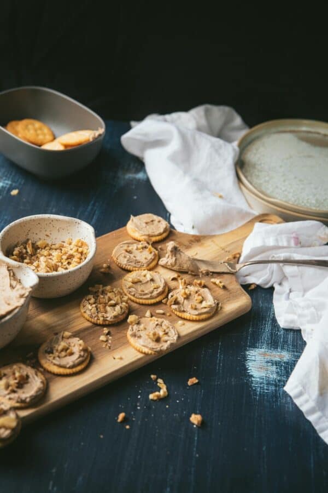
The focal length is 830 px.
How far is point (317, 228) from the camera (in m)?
0.850
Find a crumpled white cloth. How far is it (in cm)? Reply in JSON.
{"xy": [193, 166], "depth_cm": 94.8}
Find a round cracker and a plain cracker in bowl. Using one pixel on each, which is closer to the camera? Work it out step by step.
Round cracker: at (60, 368), depth ≈ 68.9 cm
Plain cracker in bowl: at (78, 137), depth ≈ 91.2 cm
Comparison: 68.9 < 91.2
Closer to the camera: round cracker
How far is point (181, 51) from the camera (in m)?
1.027
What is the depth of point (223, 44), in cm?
101.4
